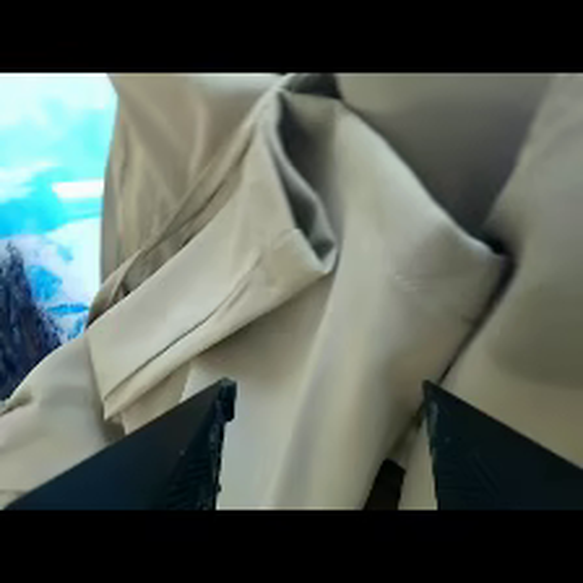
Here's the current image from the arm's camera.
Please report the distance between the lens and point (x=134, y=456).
approximately 4.6 in
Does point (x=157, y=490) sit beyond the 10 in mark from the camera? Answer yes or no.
no
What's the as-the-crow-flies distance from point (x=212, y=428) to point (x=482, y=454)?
approximately 2.4 in
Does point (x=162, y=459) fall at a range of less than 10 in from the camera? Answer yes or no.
yes
